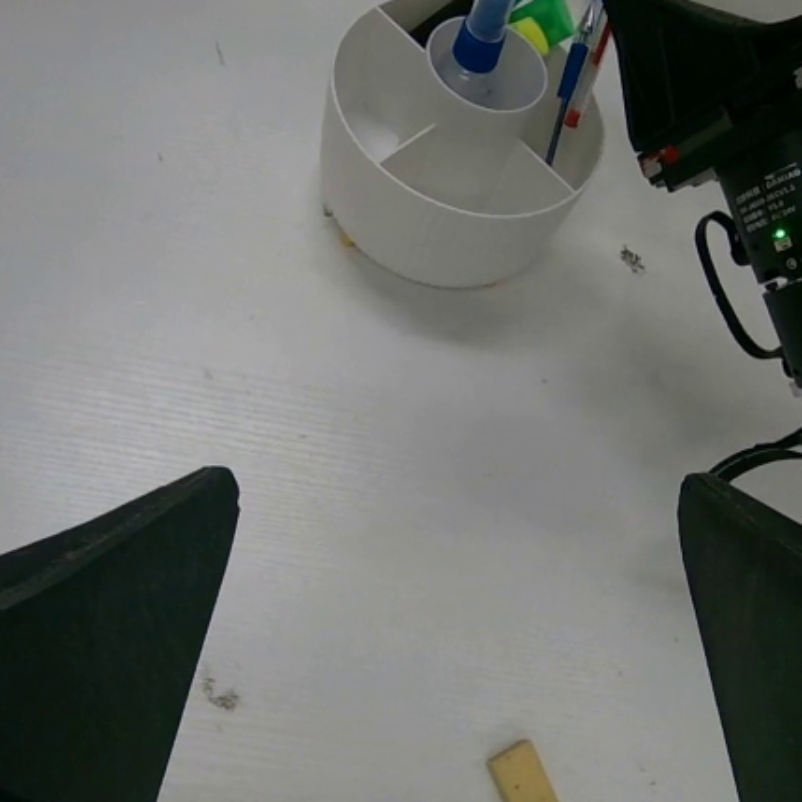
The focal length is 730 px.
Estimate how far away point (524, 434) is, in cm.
41.9
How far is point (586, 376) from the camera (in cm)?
44.6
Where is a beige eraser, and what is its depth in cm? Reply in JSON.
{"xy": [528, 791], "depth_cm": 33.7}
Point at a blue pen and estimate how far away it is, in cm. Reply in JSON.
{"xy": [589, 23], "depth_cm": 38.1}
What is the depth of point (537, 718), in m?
0.361
